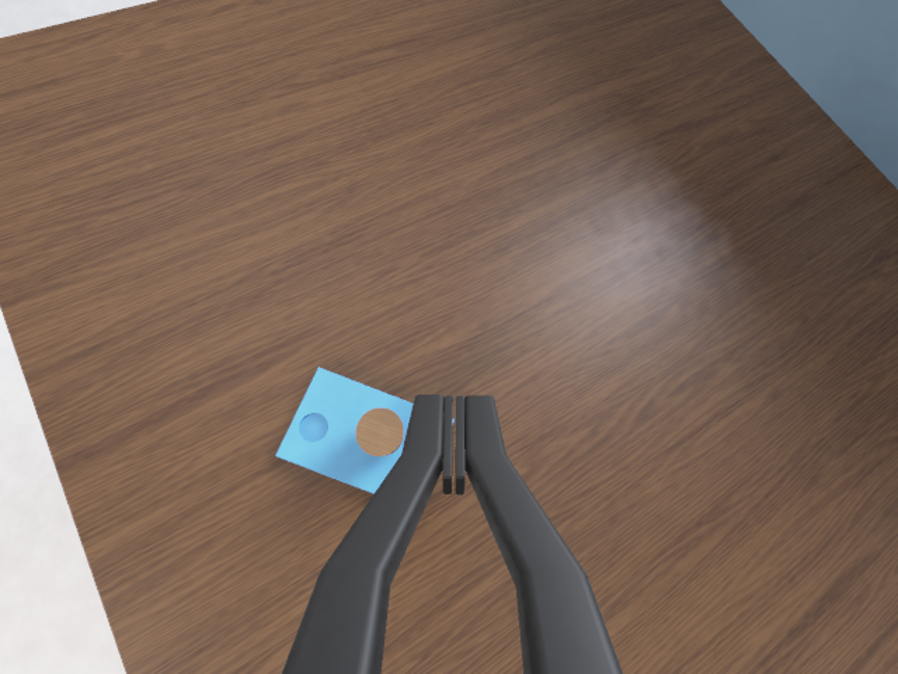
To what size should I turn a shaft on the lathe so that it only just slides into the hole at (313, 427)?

0.018 m

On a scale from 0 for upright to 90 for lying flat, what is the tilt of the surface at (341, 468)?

90 deg

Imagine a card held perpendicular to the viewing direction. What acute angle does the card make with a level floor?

18 deg

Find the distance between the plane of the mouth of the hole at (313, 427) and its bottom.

0.004 m

